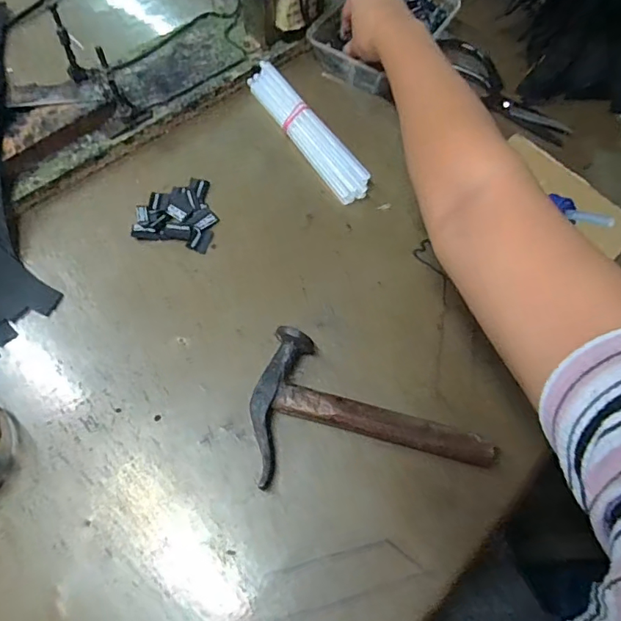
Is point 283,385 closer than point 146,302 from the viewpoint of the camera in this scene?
Yes

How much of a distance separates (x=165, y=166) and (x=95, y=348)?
197mm

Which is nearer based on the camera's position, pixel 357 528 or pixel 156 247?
pixel 357 528

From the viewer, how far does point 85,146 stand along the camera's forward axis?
47.6 cm

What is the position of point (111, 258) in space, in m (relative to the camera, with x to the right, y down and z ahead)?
(-0.180, -0.048, 0.441)

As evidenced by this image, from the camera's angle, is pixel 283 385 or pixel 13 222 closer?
pixel 283 385

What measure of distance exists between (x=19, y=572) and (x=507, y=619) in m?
0.409

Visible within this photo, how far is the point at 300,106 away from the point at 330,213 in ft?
0.401

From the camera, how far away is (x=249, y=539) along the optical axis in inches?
13.73

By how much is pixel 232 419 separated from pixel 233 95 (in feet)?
1.170

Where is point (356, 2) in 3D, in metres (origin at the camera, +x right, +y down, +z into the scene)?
(0.046, -0.307, 0.485)

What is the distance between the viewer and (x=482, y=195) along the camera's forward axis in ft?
0.987

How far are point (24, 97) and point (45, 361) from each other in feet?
0.834

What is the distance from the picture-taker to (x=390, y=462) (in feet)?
1.237

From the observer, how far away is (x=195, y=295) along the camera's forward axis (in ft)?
1.406

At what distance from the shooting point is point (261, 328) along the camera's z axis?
1.378 feet

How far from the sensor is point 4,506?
34.9cm

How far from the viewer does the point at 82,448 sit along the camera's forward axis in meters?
0.368

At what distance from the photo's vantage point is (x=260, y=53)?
1.788ft

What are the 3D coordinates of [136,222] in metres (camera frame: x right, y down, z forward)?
(-0.162, -0.083, 0.456)

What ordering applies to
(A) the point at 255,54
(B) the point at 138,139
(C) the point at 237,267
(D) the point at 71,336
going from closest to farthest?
(D) the point at 71,336, (C) the point at 237,267, (B) the point at 138,139, (A) the point at 255,54

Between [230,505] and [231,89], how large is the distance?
16.60 inches

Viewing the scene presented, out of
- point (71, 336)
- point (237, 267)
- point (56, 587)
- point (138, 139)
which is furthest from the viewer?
point (138, 139)
